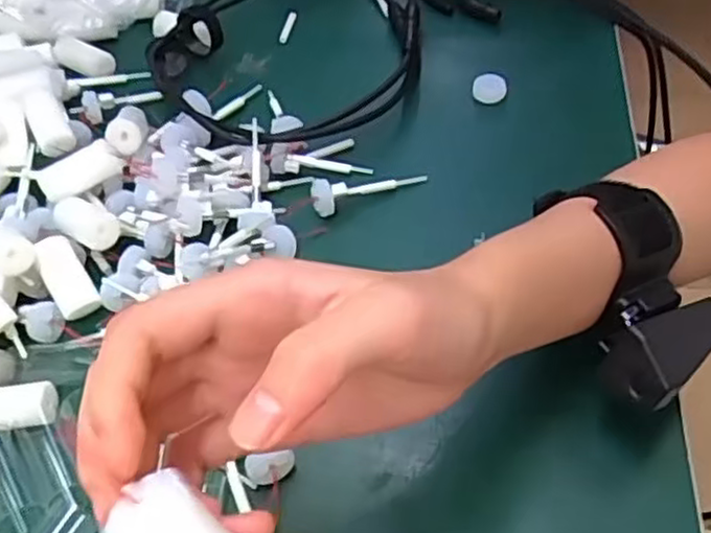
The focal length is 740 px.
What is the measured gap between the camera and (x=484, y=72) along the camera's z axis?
0.482 metres

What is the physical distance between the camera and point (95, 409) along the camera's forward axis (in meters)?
0.193

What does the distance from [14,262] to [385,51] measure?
30.2 centimetres

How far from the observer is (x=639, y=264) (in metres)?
0.304

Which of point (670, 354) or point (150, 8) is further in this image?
point (150, 8)

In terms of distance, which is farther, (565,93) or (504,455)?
(565,93)

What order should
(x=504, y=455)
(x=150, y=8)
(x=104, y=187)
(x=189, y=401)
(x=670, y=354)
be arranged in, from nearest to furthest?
(x=189, y=401)
(x=670, y=354)
(x=504, y=455)
(x=104, y=187)
(x=150, y=8)

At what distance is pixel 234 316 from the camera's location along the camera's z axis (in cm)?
21.8

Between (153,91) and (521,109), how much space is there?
0.238 metres

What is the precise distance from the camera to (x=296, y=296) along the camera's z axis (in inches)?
8.68

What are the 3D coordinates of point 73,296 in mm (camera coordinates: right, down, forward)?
(-144, 15, 394)

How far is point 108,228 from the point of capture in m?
0.396

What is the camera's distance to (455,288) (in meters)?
0.235

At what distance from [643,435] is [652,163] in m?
0.136

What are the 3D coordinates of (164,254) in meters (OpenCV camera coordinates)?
(-0.104, -0.007, 0.418)

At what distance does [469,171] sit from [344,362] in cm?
28.2

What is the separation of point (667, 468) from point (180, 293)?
22.4 centimetres

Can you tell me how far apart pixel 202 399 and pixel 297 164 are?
0.765 ft

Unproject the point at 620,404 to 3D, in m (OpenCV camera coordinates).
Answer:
(0.117, 0.061, 0.320)

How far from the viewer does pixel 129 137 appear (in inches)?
17.25

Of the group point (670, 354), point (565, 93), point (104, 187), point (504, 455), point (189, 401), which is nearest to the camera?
point (189, 401)

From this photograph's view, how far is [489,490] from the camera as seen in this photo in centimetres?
32.5

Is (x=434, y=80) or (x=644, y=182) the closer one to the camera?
(x=644, y=182)
